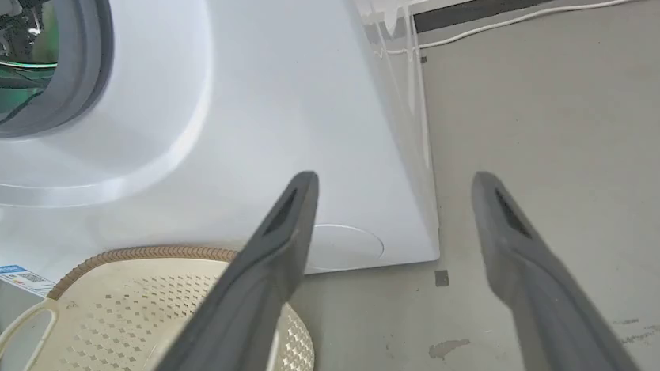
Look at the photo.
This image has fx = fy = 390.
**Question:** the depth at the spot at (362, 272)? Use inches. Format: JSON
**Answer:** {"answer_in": 20.5}

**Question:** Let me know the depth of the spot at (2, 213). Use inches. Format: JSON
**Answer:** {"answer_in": 17.4}

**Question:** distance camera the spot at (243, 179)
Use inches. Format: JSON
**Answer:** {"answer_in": 13.8}

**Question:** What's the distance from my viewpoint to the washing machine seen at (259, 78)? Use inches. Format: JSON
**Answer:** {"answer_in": 10.2}

